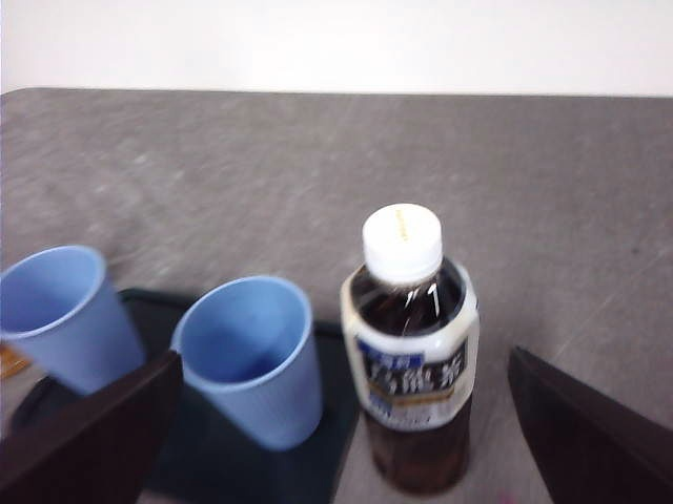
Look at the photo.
Which way should I jog the tool to line it up with the bottle, left or right? Answer: Right, I think.
Hey, is the tray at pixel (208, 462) within 7.8 inches of your fingertips right now? Answer: No.
The cup at pixel (53, 299), relative to the gripper: left side or right side? Answer: left
How far must I push the gripper forward so the fingertips line up with the cup at pixel (53, 299)? In inches, please. Answer: 8.8 inches from the fingertips.
1.4 inches forward along the gripper axis — would that still leave it short of the bottle? Answer: Yes.
